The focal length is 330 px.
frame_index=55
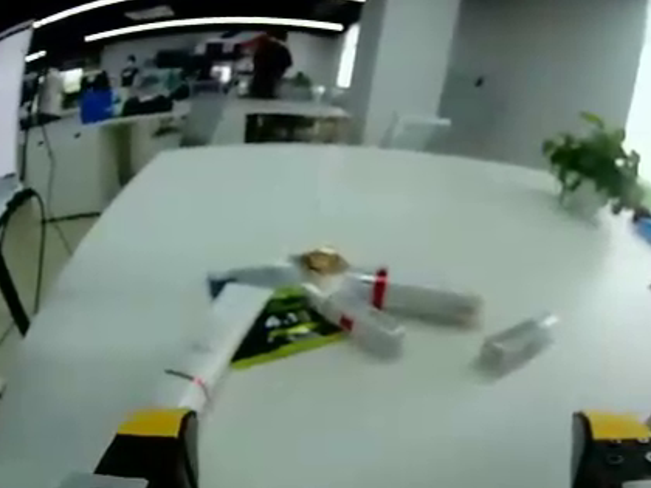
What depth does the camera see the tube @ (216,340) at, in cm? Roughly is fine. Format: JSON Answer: {"answer_cm": 29}
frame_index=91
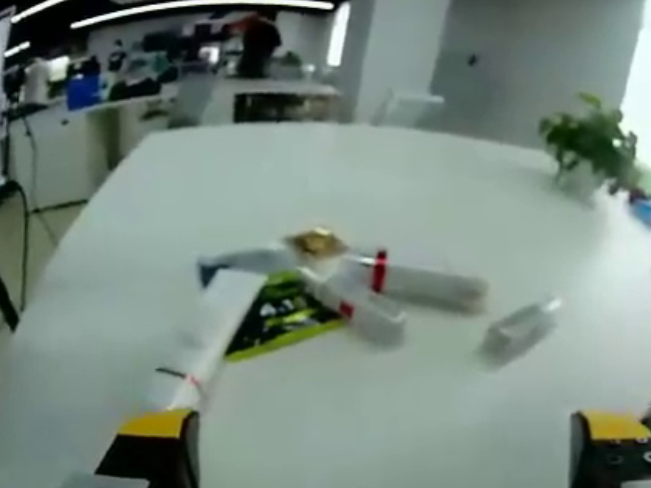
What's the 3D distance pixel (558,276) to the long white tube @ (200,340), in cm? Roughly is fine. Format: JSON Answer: {"answer_cm": 48}
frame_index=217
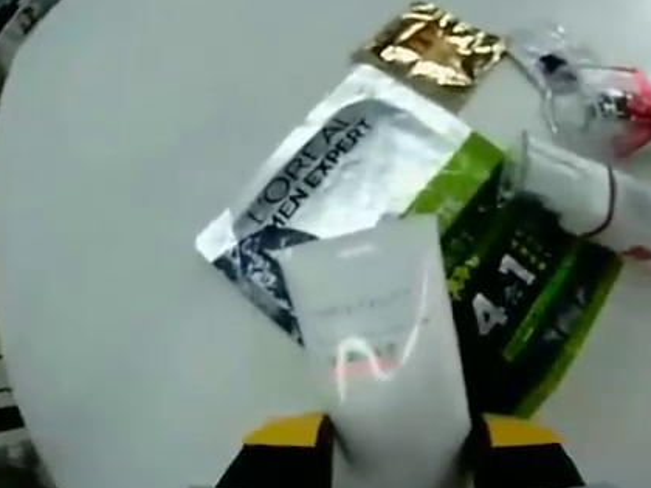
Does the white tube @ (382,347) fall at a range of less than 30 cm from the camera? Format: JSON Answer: {"answer": true}
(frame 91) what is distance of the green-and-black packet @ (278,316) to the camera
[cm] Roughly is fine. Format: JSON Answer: {"answer_cm": 31}
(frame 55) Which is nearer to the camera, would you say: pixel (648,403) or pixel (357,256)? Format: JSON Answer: {"answer": "pixel (648,403)"}
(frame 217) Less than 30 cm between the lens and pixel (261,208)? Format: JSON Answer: {"answer": true}
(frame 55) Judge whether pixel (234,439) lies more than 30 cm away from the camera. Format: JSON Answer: {"answer": false}
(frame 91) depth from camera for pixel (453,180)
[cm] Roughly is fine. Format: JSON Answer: {"answer_cm": 72}
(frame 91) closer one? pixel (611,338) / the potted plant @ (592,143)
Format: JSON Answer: {"answer": "pixel (611,338)"}
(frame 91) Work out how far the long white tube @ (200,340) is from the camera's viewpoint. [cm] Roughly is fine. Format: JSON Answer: {"answer_cm": 26}
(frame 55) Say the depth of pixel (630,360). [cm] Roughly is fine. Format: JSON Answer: {"answer_cm": 28}
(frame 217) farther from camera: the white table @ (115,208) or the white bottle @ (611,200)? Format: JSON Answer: {"answer": "white table"}
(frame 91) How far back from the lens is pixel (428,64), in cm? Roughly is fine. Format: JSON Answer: {"answer_cm": 271}
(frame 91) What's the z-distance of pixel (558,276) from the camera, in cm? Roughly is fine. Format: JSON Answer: {"answer_cm": 41}
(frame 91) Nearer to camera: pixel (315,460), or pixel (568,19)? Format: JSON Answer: {"answer": "pixel (315,460)"}
